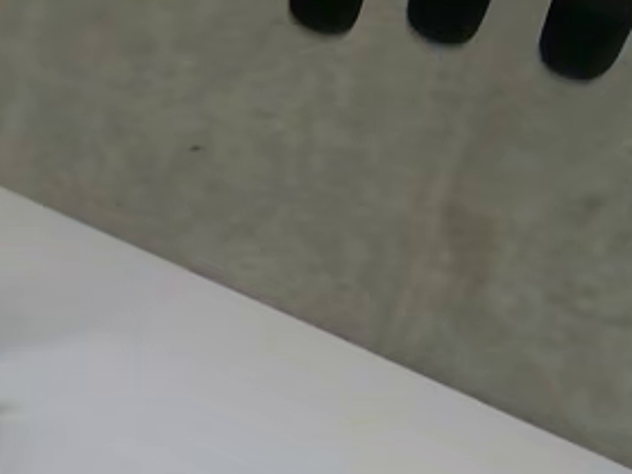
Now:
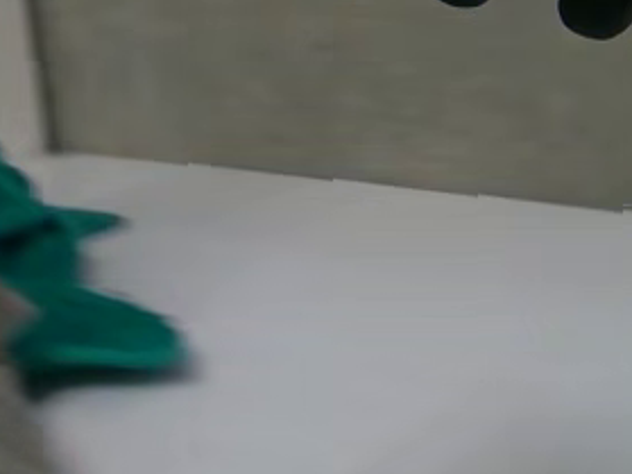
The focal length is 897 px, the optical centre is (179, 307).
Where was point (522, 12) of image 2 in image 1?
[344, 168]
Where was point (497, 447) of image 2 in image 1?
out of view
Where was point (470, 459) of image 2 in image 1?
out of view
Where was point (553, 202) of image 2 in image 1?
[332, 332]
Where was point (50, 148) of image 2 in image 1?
out of view
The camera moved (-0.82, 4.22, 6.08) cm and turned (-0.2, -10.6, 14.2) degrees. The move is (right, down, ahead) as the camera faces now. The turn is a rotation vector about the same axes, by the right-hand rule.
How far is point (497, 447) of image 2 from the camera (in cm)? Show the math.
Same point in image 1: out of view, so can't triangulate
Estimated depth ≈ 29.9 cm
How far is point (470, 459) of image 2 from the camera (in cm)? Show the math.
Same point in image 1: out of view, so can't triangulate
Estimated depth ≈ 29.5 cm
